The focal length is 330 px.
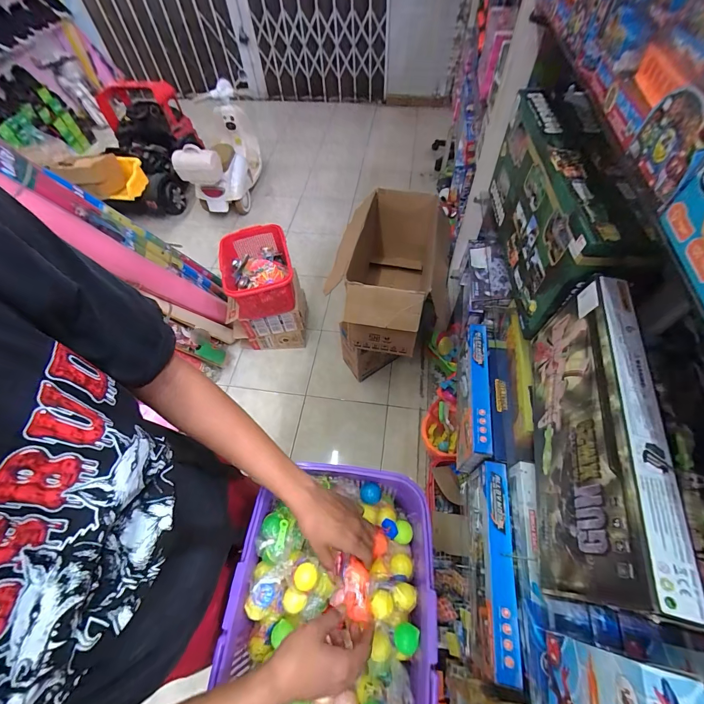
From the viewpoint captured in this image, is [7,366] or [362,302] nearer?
[7,366]

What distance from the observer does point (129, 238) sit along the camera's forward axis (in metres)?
1.303

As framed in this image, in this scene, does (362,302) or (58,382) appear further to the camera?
(362,302)

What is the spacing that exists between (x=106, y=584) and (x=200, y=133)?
281.9 centimetres

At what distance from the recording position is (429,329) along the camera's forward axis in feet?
5.260

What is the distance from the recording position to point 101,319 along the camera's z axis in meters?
0.300

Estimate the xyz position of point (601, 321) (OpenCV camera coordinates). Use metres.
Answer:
(0.361, -0.045, 0.482)

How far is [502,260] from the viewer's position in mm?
987

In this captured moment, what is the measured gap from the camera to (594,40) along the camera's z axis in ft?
1.384

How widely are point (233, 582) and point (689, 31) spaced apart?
0.790 m

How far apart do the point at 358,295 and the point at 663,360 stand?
2.545ft

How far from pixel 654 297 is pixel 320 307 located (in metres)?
1.626

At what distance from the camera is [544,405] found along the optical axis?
0.567m

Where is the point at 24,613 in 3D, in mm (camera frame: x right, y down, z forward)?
(-228, 182, 232)

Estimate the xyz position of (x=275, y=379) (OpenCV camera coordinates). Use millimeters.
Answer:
(-379, 135, 1644)

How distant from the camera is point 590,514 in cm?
40.7

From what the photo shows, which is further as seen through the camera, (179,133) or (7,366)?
(179,133)

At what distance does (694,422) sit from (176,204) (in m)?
2.693

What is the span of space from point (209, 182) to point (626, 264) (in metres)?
2.158

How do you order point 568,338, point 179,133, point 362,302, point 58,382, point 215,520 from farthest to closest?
point 179,133 > point 362,302 > point 568,338 > point 215,520 > point 58,382

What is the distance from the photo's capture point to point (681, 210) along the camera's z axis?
0.884 feet

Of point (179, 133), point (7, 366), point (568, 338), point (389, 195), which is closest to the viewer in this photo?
point (7, 366)

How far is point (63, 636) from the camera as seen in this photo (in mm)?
251
